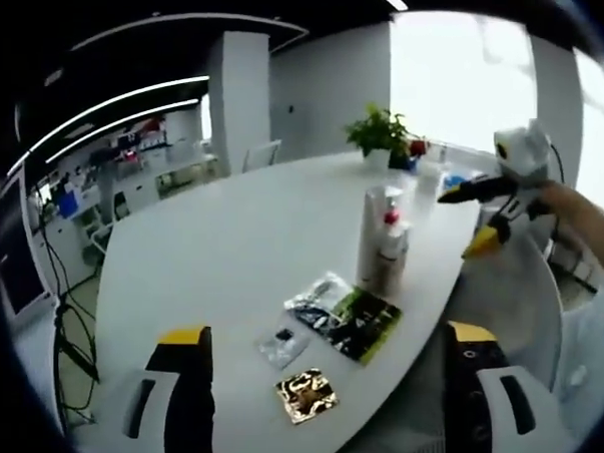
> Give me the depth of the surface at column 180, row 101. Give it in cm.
Roughly 398.0 cm from the viewpoint.
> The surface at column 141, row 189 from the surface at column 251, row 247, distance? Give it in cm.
About 203.3 cm, straight-line.
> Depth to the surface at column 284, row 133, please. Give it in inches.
Close to 125.6 in.
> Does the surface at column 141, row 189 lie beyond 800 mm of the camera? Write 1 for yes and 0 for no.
1
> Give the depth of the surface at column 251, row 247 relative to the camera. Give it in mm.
495 mm from the camera.
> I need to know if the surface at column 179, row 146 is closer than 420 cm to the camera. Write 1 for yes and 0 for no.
1
